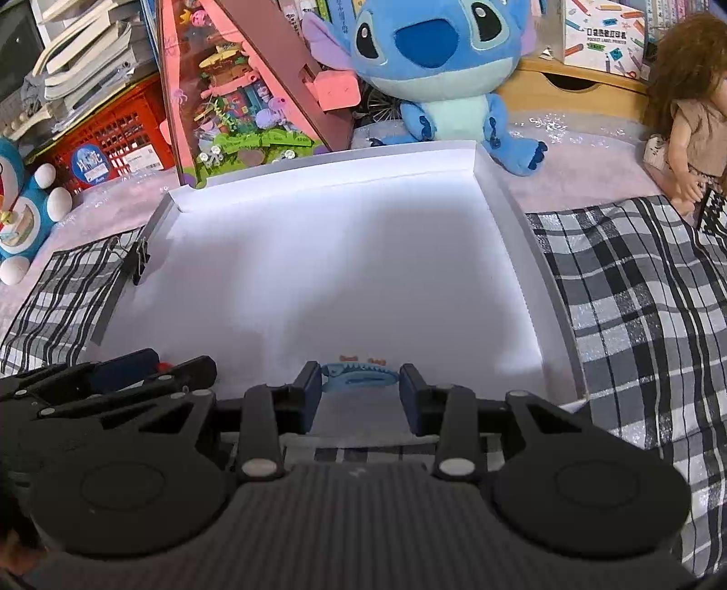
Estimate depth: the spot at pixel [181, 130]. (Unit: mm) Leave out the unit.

275

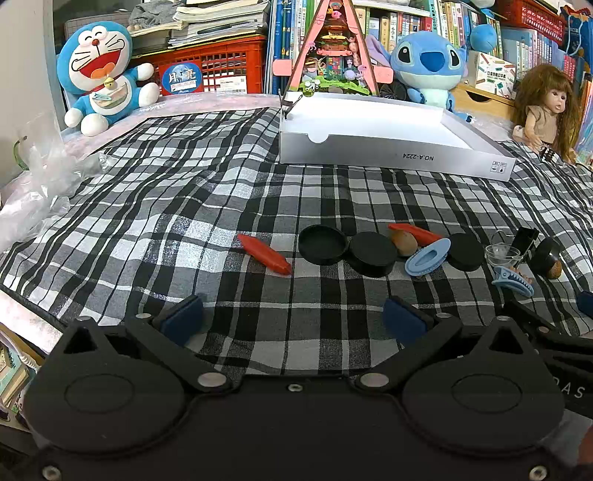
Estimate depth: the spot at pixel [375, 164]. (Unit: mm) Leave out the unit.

276

